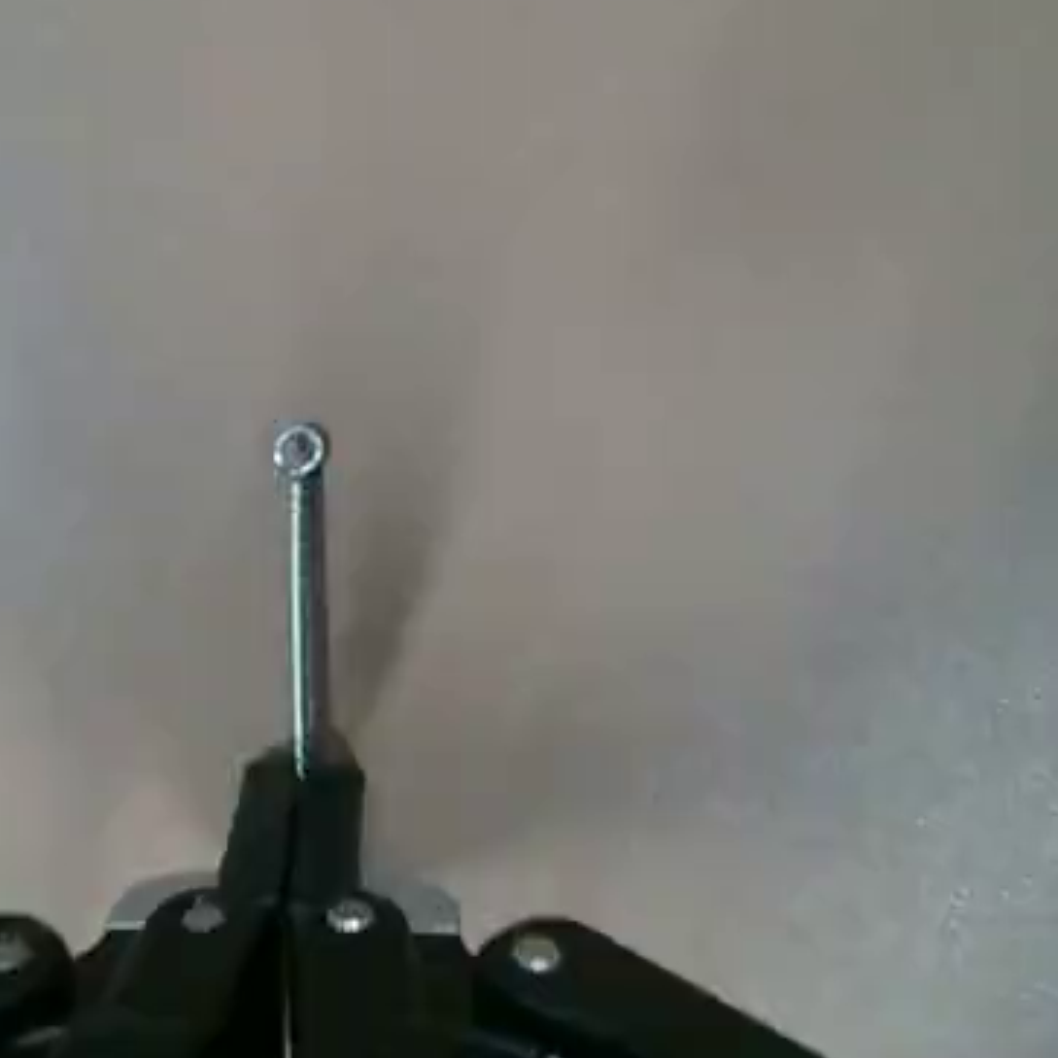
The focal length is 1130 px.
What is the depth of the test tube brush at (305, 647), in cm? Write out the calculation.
True size ≈ 4.6 cm
Opposite edges: (301, 423), (308, 770)
Apparent size = sqrt((308 - 301)^2 + (770 - 423)^2) = 347 px
Distance from the camera = focal length * true size / apparent size = 1130 * 4.6 / 347 = 15.0 cm
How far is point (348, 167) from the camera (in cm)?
14.6
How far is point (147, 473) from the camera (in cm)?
15.4
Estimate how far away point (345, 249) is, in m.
0.15
